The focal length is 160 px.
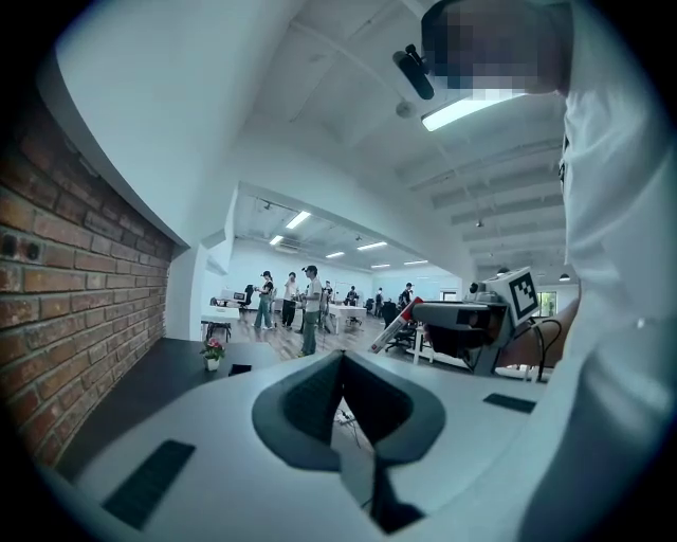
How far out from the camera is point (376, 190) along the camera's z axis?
2.349 m

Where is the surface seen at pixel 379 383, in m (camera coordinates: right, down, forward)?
(0.020, 0.057, 0.069)

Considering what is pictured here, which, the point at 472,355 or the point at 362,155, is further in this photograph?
the point at 362,155

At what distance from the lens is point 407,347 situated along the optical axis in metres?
3.260

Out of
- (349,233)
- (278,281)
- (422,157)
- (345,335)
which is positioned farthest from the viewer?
(278,281)

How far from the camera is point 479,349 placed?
172 millimetres

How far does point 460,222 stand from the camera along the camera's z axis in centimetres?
394.9

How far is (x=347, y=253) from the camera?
5533 millimetres

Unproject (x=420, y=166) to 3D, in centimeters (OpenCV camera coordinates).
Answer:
(146.9, -188.9, 241.9)

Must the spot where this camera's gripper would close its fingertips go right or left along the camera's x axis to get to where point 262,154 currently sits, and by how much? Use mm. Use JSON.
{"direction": "left", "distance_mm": 812}

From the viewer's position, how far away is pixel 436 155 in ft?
6.716

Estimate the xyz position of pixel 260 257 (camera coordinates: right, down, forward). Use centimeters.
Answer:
(-289.9, -47.3, 552.0)

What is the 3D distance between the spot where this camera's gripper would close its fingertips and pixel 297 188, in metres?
1.813

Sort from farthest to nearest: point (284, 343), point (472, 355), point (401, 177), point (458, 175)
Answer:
point (284, 343) > point (401, 177) > point (458, 175) > point (472, 355)

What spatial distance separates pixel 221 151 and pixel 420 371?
1.749 m

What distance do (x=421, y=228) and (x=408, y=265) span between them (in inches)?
89.18

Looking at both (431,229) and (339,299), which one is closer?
(431,229)

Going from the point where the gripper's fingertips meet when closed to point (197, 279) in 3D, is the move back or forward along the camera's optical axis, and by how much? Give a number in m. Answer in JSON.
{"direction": "forward", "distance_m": 0.941}

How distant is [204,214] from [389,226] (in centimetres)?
241.2

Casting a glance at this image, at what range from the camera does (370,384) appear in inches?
2.93

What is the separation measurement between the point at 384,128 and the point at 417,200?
1738 mm

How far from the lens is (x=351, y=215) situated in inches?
79.43

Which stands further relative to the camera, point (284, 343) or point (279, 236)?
point (279, 236)

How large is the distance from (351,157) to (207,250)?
2.221 meters

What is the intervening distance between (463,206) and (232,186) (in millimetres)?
4897

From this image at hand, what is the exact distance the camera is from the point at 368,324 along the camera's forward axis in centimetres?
566.1

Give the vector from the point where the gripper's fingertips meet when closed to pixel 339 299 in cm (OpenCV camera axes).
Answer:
(-2.4, 92.0, 527.1)
